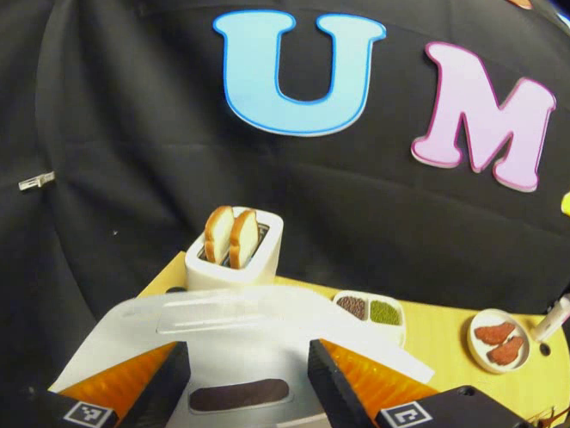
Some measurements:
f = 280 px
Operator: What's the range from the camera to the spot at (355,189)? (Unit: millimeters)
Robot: 562
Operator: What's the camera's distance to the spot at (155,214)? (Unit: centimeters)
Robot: 65.4
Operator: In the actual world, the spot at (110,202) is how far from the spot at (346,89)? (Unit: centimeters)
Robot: 65.3
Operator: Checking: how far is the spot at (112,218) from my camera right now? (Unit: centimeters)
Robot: 65.2
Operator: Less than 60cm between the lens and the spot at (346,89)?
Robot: Yes.
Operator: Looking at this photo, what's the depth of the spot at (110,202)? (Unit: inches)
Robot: 24.7
